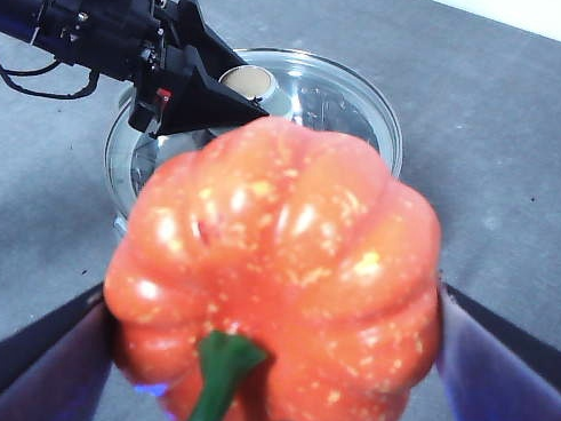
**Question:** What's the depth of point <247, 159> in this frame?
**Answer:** 103 mm

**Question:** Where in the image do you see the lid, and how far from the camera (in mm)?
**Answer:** <351, 109>, 466 mm

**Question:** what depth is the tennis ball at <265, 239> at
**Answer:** This photo doesn't show any tennis ball.

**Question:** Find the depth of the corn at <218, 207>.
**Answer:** I can't spot any corn.

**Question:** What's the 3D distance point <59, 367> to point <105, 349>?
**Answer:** 22 mm

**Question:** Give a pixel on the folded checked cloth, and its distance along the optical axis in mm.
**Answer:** I don't see a folded checked cloth.

